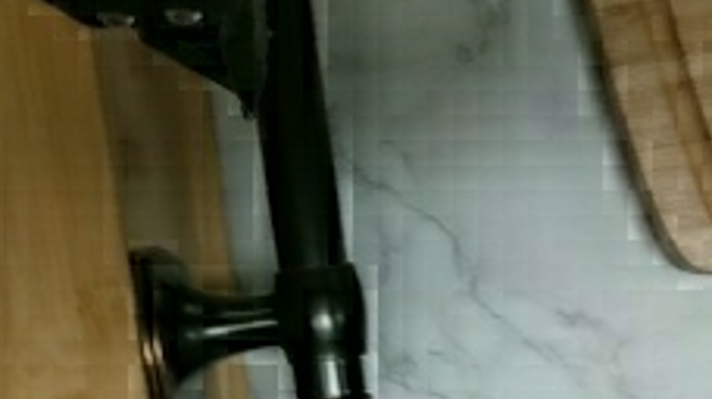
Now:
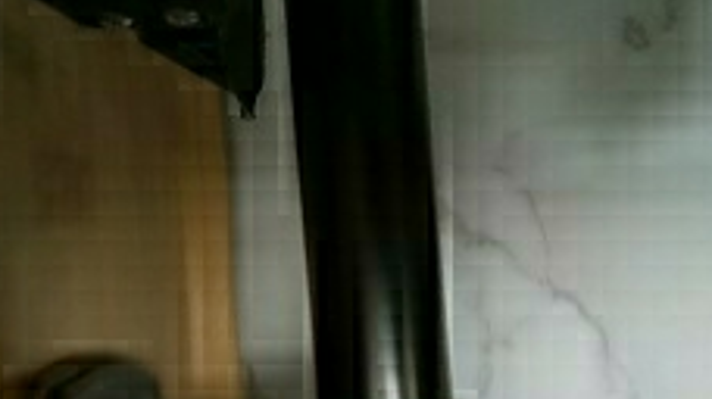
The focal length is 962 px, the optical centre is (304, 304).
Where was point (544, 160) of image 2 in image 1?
[414, 134]
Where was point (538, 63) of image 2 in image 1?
[407, 74]
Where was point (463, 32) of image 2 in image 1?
[360, 56]
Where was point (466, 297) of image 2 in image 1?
[370, 222]
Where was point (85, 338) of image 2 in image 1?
[153, 238]
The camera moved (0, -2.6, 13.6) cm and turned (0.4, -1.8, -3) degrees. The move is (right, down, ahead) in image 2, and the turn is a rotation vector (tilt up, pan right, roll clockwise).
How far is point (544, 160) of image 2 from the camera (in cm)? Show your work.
Match in image 1: (414, 134)
Lens distortion: small
Without the rotation = (414, 134) rotated by (-0.4, 1.8, 3) degrees = (453, 147)
Parallax in x = 453 − 544 = -91 px
Pixels from centre = 453 − 304 = 149 px
Depth = (focal length × move right − pixels from centre × move ahead) ÷ parallax = (962 × 0 − 149 × 13.6) ÷ (-91) = (0 − 2026.4) ÷ (-91) = -2026.4 ÷ (-91) = 22.3 cm
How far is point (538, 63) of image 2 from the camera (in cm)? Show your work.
Match in image 1: (407, 74)
Lens distortion: small
Without the rotation = (407, 74) rotated by (-0.4, 1.8, 3) degrees = (449, 87)
Parallax in x = 449 − 538 = -89 px
Pixels from centre = 449 − 304 = 145 px
Depth = (focal length × move right − pixels from centre × move ahead) ÷ parallax = (962 × 0 − 145 × 13.6) ÷ (-89) = (0 − 1972) ÷ (-89) = -1972 ÷ (-89) = 22.2 cm
